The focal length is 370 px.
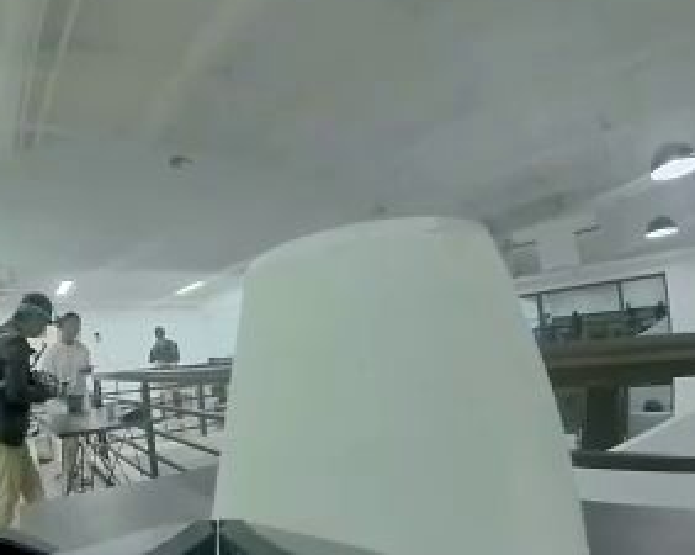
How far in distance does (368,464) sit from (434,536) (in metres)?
0.038

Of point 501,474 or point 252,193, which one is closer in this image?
point 501,474

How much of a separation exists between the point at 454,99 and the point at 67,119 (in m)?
3.925

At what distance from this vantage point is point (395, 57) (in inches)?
135.47

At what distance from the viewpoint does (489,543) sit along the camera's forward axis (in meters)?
0.124

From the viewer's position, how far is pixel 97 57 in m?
2.469

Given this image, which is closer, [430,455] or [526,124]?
[430,455]

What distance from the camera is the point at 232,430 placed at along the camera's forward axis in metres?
0.168

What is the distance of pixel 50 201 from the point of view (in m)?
3.262

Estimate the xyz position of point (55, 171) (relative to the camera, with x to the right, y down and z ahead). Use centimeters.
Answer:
(-294.4, -127.3, 313.2)

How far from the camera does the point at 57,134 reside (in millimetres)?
2935

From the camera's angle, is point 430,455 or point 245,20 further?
point 245,20

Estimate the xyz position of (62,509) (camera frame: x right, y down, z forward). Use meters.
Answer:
(-0.597, 0.509, 0.552)

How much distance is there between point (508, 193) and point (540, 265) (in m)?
1.308

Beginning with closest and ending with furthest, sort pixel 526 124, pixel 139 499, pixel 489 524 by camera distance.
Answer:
pixel 489 524
pixel 139 499
pixel 526 124

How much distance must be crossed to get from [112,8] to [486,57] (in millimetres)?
3228

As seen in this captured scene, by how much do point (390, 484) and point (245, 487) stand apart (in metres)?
0.068

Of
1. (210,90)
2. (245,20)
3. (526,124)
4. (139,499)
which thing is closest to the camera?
(139,499)

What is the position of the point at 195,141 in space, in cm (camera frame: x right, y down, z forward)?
(-158.8, -156.7, 388.9)

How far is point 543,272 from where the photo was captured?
20.141ft

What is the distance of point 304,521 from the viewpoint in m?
0.135

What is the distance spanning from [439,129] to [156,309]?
4.469 m

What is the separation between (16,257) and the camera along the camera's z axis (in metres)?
3.185
